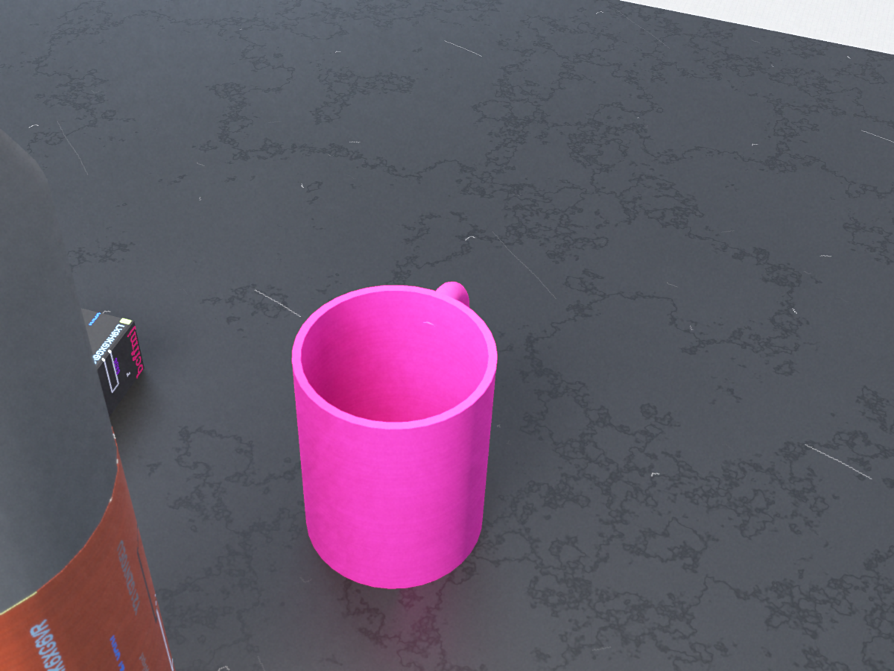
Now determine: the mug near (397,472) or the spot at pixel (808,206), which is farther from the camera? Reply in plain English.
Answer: The spot at pixel (808,206) is the farther one.
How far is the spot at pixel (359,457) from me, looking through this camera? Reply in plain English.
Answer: I'd estimate 38.4 cm.
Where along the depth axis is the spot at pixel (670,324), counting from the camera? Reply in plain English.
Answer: 55.1 cm from the camera.
